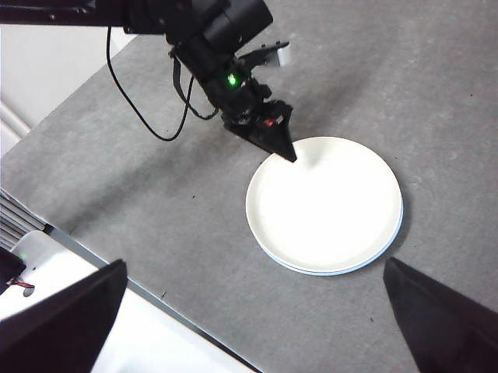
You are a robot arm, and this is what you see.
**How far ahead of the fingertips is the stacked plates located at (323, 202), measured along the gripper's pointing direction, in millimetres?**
about 346mm

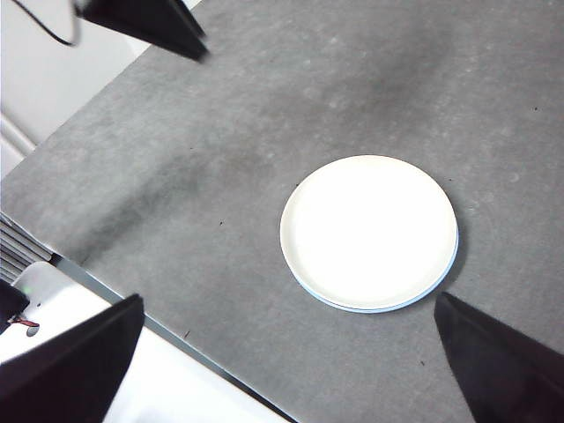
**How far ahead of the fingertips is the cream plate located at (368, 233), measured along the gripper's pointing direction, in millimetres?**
about 340mm

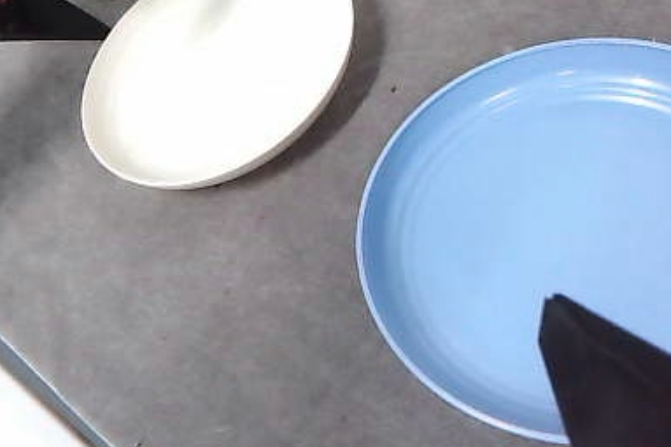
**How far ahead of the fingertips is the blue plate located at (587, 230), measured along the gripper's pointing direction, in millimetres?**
about 222mm

